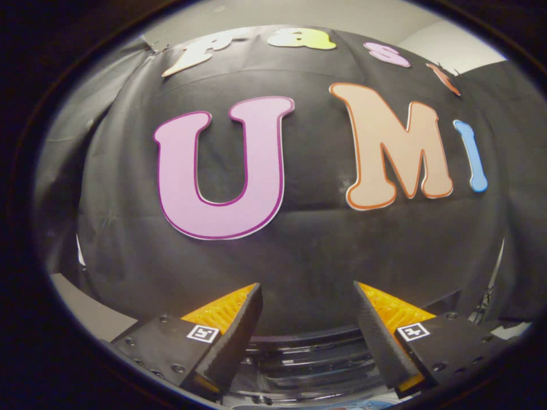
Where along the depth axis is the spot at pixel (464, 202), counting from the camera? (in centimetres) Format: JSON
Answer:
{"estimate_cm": 33.4}
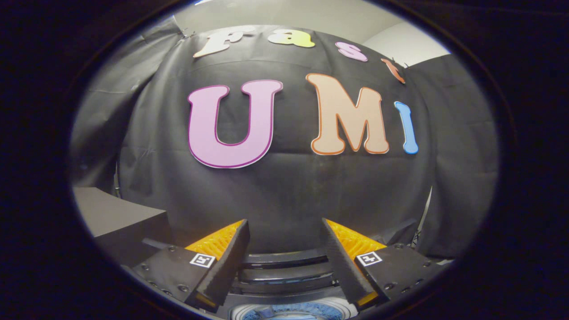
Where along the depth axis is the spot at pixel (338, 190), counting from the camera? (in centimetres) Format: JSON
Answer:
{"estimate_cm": 43.3}
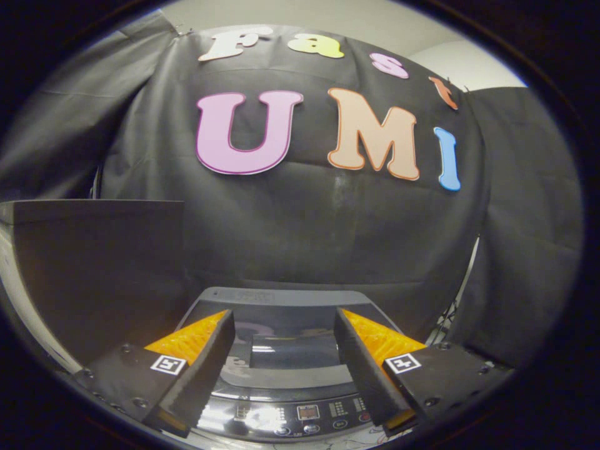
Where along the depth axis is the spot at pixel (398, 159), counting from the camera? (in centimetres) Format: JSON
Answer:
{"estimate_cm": 57.8}
